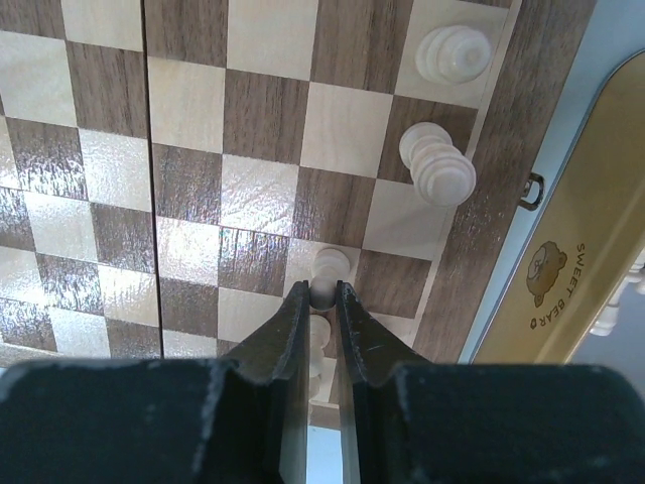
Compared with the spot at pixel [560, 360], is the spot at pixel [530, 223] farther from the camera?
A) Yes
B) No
A)
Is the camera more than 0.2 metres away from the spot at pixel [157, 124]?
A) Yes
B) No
B)
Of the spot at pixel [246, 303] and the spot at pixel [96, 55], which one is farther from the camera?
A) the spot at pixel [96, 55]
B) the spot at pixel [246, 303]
B)
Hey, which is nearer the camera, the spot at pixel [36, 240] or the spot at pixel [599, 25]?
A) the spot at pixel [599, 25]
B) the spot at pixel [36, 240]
A)
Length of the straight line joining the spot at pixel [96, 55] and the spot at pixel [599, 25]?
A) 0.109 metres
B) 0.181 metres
B)
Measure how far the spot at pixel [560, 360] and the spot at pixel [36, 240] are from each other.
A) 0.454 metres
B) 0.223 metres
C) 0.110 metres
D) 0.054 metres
B)
